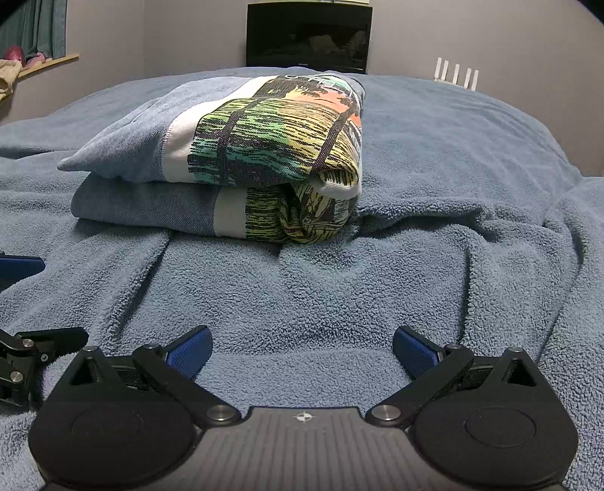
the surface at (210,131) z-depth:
14.9cm
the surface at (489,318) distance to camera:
15.2cm
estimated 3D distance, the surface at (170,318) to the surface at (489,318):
19.6cm
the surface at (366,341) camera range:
14.9cm
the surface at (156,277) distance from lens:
16.3cm
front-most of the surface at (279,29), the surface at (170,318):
the surface at (170,318)
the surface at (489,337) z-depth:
14.5cm
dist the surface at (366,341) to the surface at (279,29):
180.6cm
